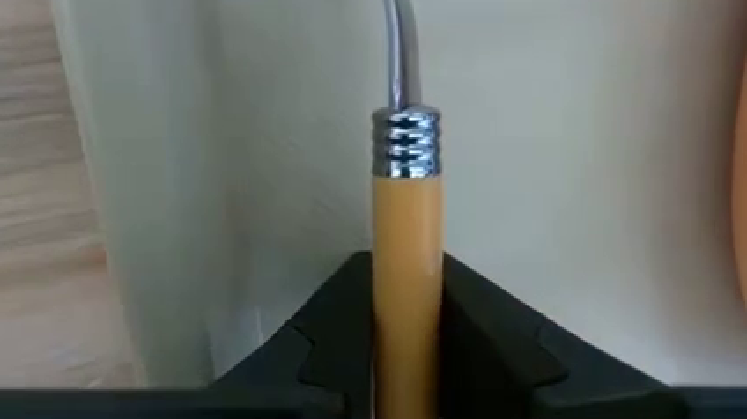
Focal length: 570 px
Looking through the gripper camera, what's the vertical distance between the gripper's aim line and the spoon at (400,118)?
3.6 centimeters up
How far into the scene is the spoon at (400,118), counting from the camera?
~8.1 centimeters
